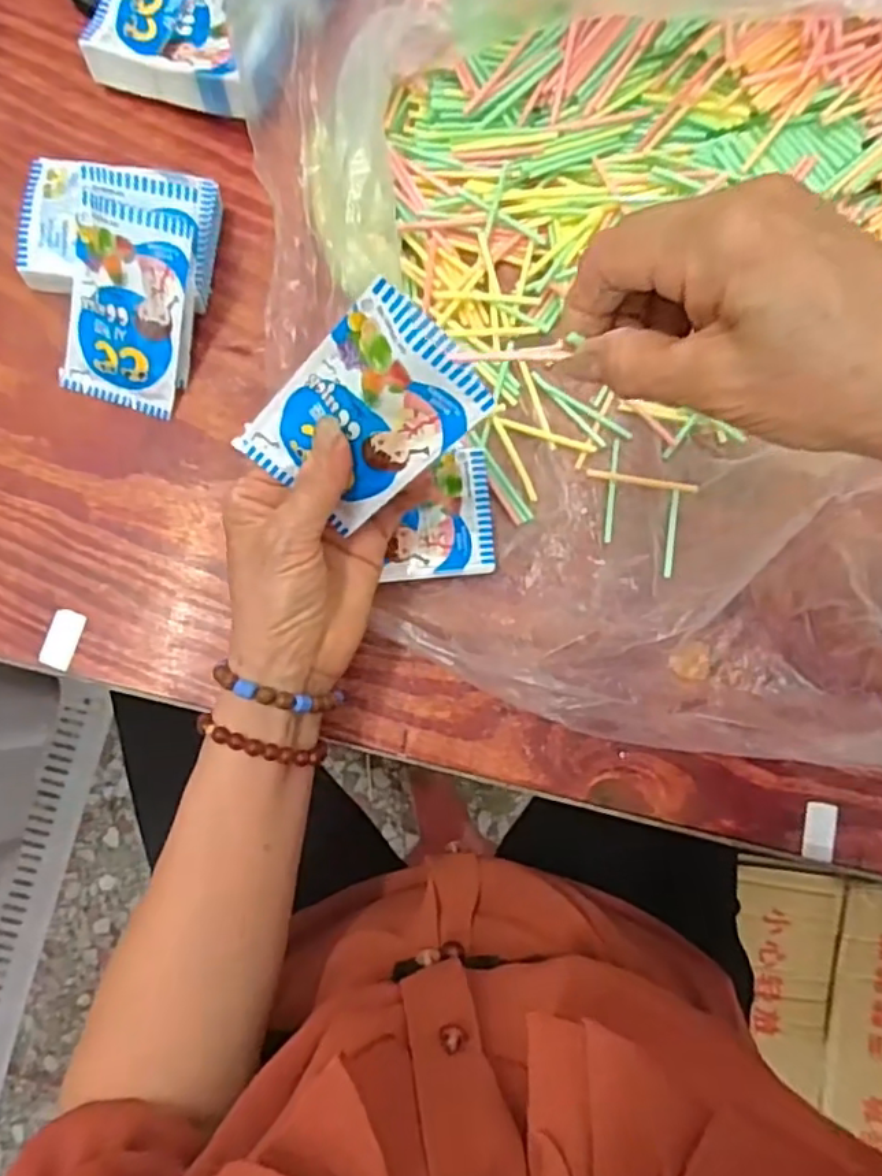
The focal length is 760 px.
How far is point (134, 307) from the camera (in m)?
0.417
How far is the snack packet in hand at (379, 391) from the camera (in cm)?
31.4
